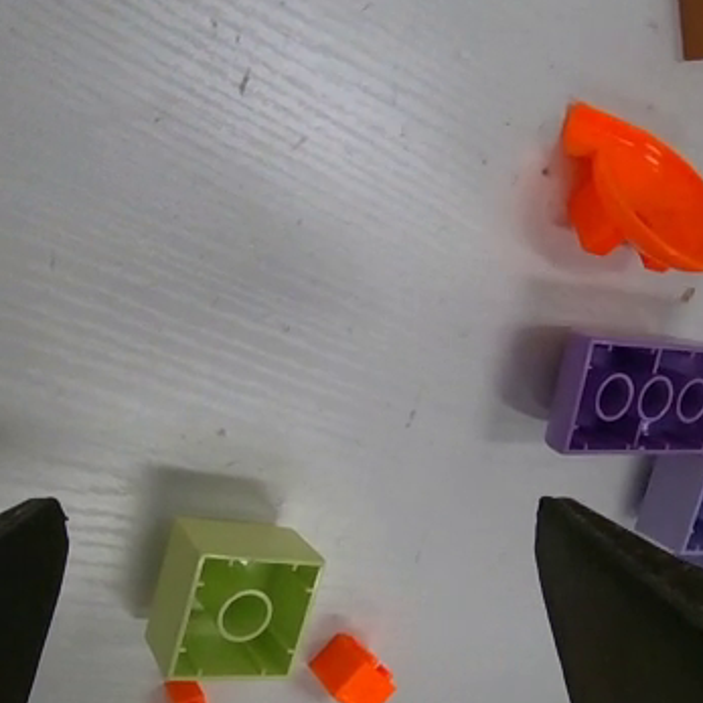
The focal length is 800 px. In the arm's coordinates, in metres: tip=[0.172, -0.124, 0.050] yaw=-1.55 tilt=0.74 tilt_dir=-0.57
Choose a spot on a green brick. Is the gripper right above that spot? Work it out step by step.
Green brick: at (236, 580)
Spot straight below the gripper: (217, 450)
Error right in the picture ≈ -0.003 m
Error up in the picture ≈ -0.025 m
Picture right, in the arm's axes = (cos(yaw), sin(yaw)) = (cos(-1.55), sin(-1.55)) = (0.021, -1.000)
Picture up, in the arm's axes = (-sin(yaw), cos(yaw)) = (1.000, 0.021)
Move = error right × picture right + error up × picture up = -0.003 × (0.021, -1.000) + (-0.025) × (1.000, 0.021) = (-0.025, 0.002) m
Goal = tip + move = (0.172, -0.124) + (-0.025, 0.002) = (0.147, -0.122) m
Length of the move = √((-0.025)² + 0.002²) = 0.025 m
Lined up (within 0.02 m)? 0.025 ≥ 0.02, so no
